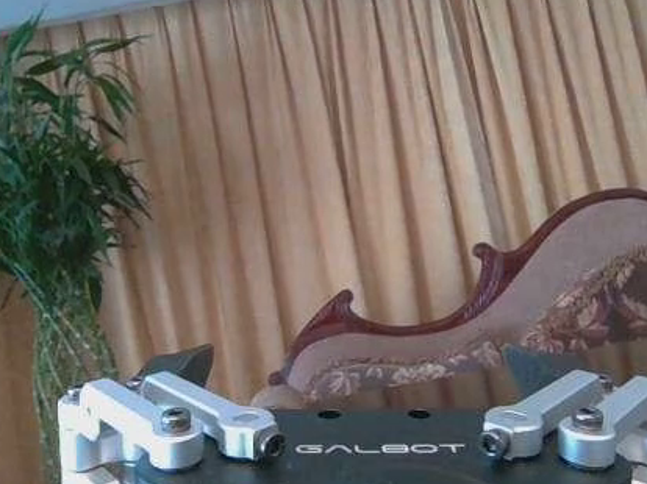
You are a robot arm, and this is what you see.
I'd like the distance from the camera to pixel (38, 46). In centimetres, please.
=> Maybe 292.0 cm.
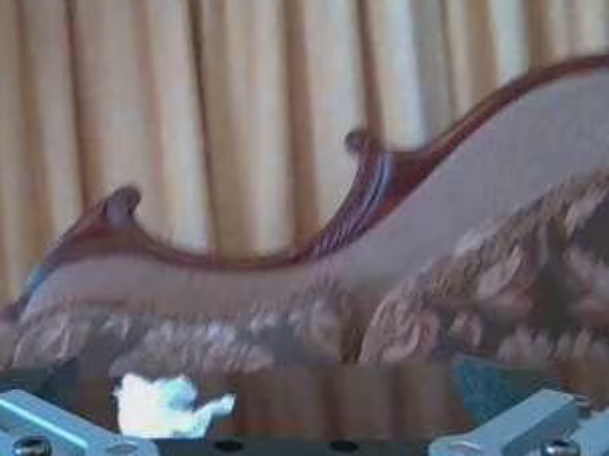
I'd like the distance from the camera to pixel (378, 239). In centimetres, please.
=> Maybe 176.8 cm.
